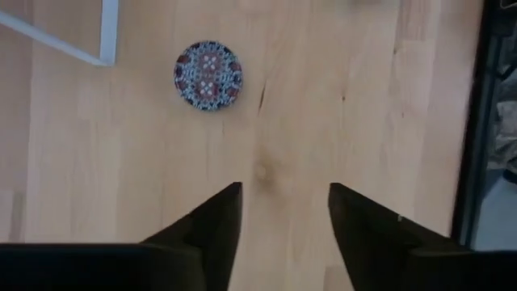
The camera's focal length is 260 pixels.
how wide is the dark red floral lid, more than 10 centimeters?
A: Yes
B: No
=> B: No
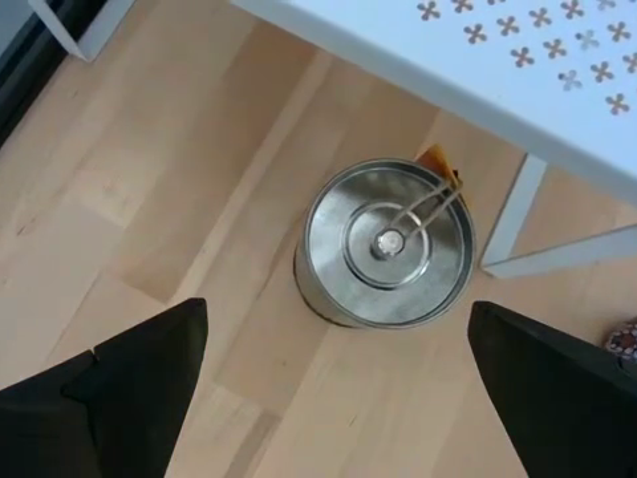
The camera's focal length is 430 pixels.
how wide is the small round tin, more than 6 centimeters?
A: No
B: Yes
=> B: Yes
